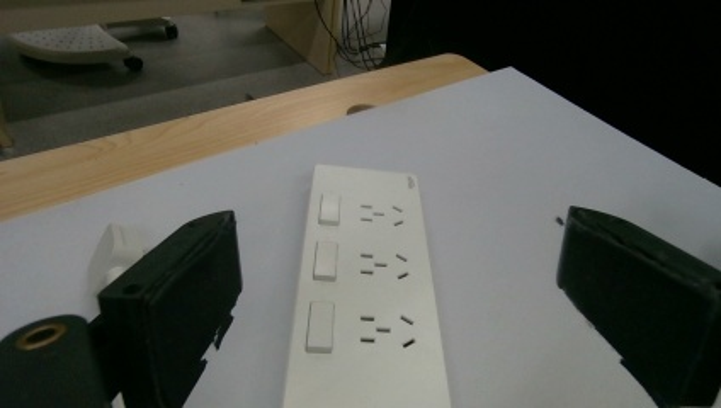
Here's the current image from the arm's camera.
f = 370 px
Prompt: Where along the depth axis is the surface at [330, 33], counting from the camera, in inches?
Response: 61.5 in.

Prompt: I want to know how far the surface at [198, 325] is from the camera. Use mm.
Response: 74 mm.

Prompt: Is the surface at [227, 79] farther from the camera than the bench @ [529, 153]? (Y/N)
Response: Y.

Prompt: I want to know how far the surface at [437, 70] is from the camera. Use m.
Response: 0.539 m.

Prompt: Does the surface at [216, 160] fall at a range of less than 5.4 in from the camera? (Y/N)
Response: N.

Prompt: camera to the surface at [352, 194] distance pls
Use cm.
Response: 27.9 cm.

